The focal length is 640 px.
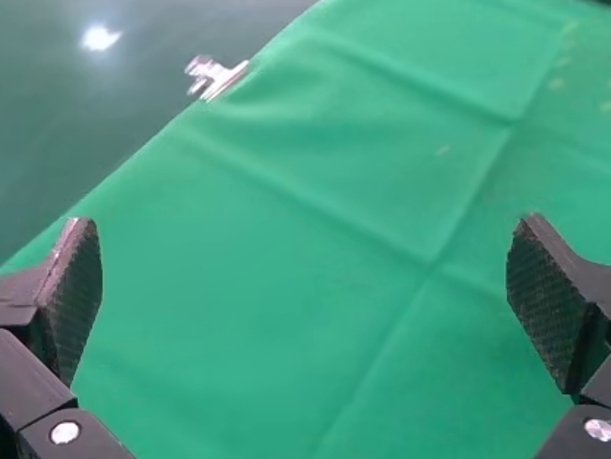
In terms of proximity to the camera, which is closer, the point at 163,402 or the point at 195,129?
the point at 163,402

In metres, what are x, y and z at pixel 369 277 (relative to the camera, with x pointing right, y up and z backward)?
(0.060, -0.045, -0.612)

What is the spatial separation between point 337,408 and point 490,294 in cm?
19.2

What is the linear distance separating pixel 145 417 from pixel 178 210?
21.0 cm

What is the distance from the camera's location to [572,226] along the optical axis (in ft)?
2.245

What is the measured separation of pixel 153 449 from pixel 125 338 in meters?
0.098

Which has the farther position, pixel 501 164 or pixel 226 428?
pixel 501 164

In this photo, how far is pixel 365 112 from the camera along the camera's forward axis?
74.6 centimetres

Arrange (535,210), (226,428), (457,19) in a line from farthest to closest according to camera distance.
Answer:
(457,19) > (535,210) > (226,428)

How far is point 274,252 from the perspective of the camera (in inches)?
24.12

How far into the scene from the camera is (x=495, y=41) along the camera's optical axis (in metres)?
0.870

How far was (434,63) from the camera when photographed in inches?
32.31

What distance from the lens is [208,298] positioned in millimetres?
574

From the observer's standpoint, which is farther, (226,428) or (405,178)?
(405,178)

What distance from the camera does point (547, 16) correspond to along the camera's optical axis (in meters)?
0.927

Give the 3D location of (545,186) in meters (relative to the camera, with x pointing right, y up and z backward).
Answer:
(0.262, 0.047, -0.714)

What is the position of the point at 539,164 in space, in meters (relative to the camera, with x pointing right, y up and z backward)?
(0.262, 0.073, -0.732)

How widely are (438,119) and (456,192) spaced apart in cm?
11.2

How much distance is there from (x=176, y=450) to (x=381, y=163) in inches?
14.49

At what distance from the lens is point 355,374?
1.812 feet

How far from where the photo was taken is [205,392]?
20.57 inches

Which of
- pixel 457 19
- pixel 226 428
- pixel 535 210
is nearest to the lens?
pixel 226 428

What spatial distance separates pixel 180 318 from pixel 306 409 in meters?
0.133
